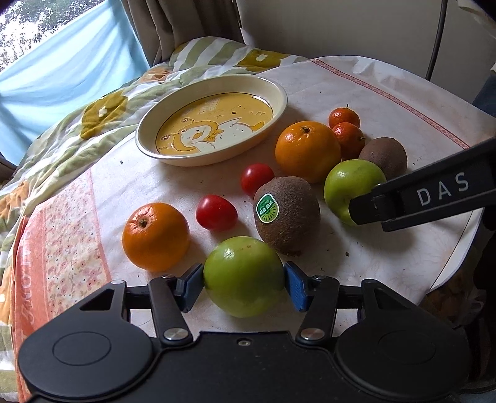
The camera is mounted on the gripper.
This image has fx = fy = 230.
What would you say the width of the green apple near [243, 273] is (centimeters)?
around 4.8 cm
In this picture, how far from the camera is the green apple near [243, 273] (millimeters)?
around 121 mm
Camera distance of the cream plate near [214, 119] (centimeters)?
around 29.7 cm
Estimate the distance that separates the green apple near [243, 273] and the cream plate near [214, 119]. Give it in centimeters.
around 24.3 cm
